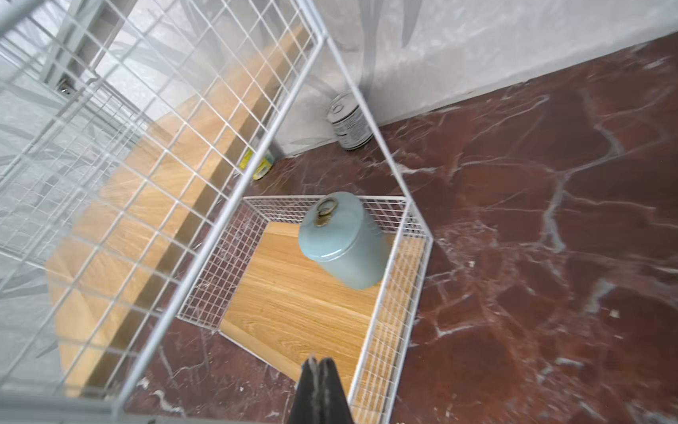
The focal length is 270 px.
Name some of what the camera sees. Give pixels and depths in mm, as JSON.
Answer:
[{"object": "grey can", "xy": [348, 120], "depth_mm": 445}]

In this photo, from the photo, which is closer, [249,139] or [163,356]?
[249,139]

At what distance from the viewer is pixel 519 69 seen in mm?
396

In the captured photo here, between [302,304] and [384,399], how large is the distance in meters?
0.147

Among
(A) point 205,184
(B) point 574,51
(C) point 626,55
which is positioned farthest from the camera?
(B) point 574,51

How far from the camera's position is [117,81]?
56.2 cm

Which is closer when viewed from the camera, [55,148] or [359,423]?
[359,423]

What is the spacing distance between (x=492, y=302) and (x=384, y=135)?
0.290 meters

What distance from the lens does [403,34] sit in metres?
0.394

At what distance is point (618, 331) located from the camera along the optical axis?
0.218 metres

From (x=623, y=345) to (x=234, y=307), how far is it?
44.0 cm

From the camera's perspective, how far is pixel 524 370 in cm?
23.1

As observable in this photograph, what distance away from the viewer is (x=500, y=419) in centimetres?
22.3

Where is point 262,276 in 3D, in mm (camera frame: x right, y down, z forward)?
(-126, 99, 429)

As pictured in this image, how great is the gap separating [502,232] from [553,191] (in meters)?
0.061

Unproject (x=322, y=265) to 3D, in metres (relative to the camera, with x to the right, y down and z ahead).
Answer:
(-0.019, 0.053, 0.286)

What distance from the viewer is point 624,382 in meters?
0.203

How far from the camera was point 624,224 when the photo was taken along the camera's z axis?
0.817ft
